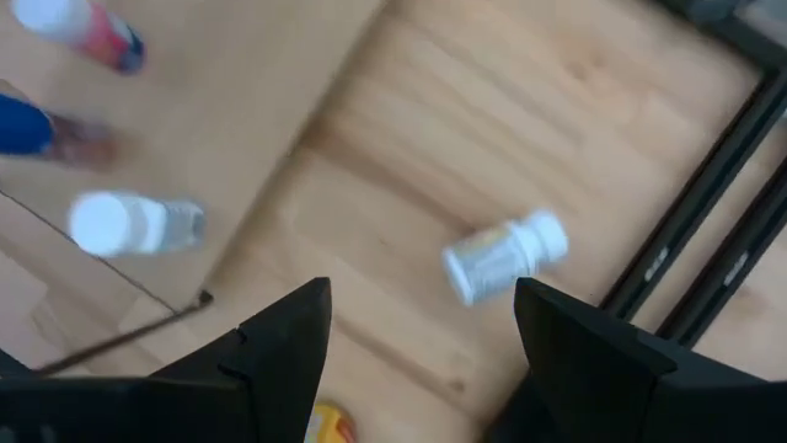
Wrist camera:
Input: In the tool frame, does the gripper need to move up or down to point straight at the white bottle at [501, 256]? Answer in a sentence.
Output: To aim directly at the white bottle at [501, 256], the end effector must shift, in its own frame, down.
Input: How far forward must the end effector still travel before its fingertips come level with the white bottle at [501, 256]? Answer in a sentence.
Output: For the fingertips to be even with the white bottle at [501, 256], the arm must advance 7.4 inches.
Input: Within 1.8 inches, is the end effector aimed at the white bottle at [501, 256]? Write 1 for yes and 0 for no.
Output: 0
